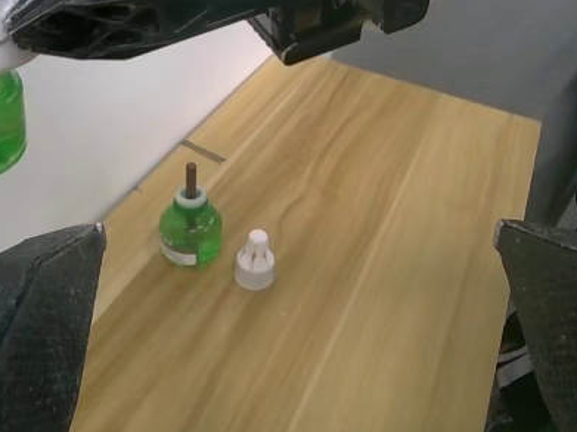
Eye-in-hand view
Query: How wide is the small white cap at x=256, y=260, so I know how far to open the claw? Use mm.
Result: around 25 mm
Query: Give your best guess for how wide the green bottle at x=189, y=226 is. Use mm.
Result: around 39 mm
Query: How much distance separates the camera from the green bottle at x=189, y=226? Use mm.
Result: around 401 mm
